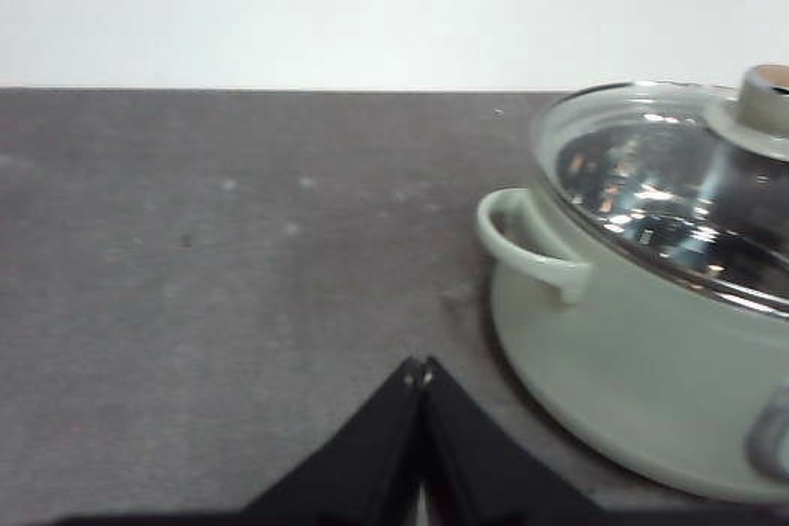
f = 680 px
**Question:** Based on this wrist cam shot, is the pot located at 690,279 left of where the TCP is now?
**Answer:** Nope

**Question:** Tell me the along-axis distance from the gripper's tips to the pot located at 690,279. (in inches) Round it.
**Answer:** About 6 in.

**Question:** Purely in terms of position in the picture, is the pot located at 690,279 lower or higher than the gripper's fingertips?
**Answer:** Higher.

